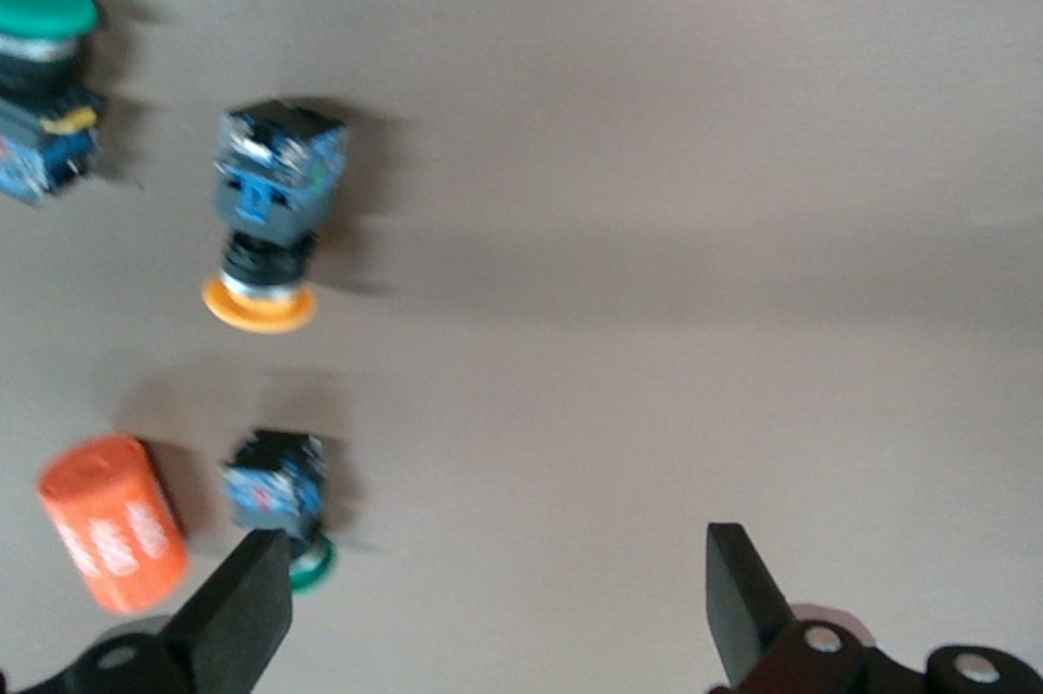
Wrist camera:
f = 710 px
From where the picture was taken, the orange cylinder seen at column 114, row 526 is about 13 in away.
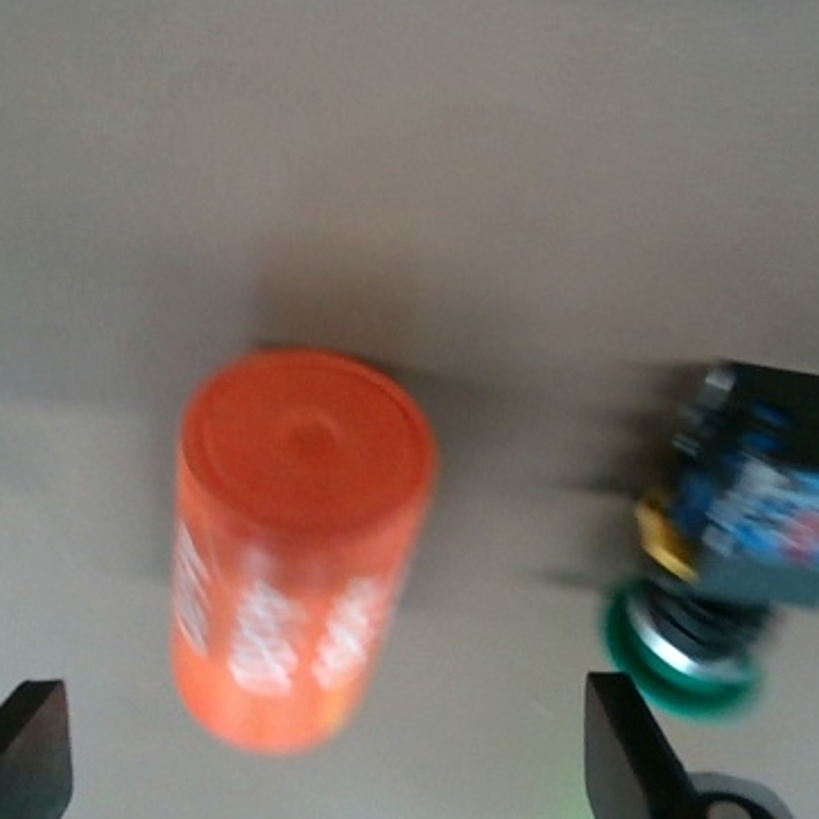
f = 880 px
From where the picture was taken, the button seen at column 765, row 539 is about 6 in away.
